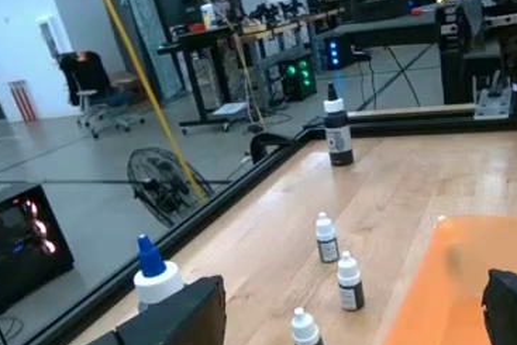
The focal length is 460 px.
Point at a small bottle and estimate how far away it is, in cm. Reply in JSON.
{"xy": [348, 265], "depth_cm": 35.6}
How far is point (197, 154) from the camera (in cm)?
387.6
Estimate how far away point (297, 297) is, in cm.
39.5
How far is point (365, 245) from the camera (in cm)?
45.5
